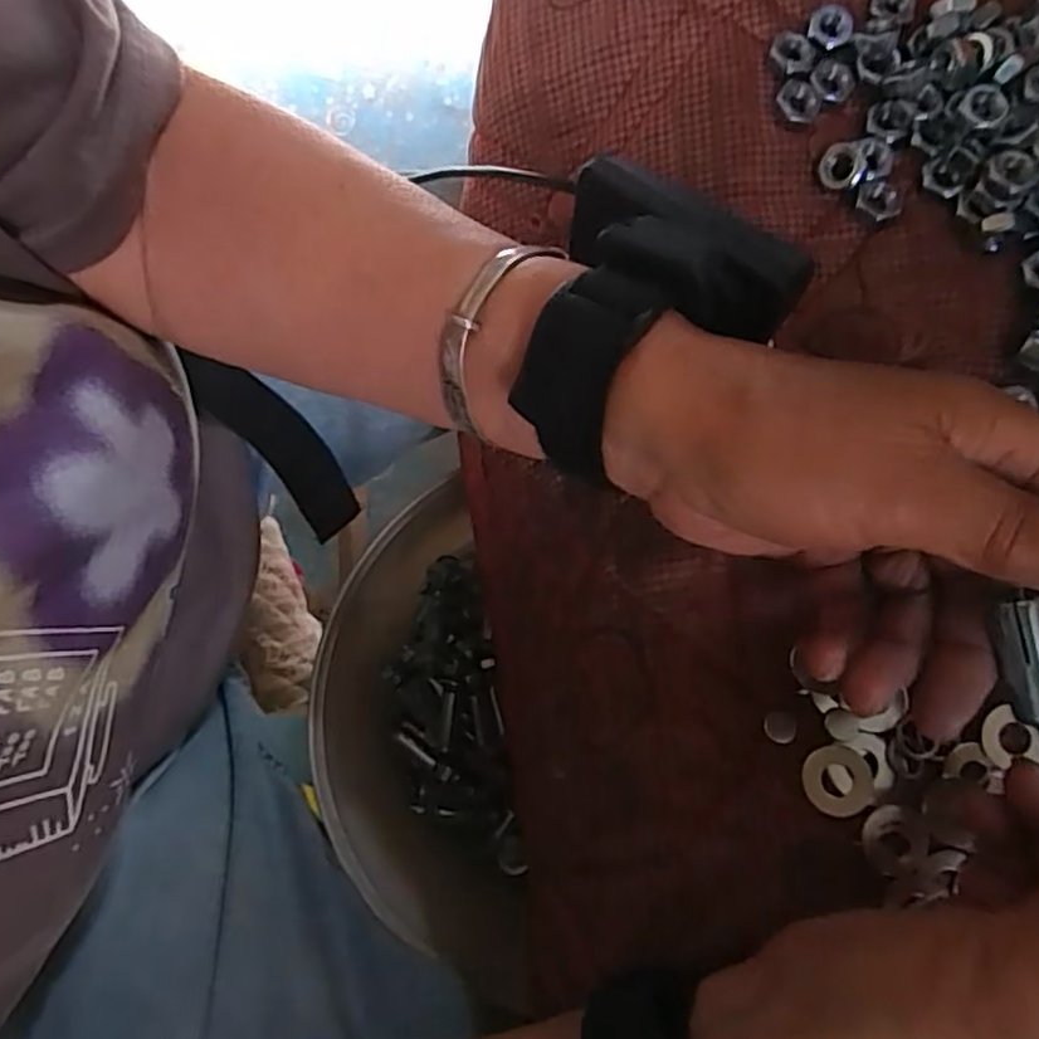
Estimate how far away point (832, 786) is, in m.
0.237
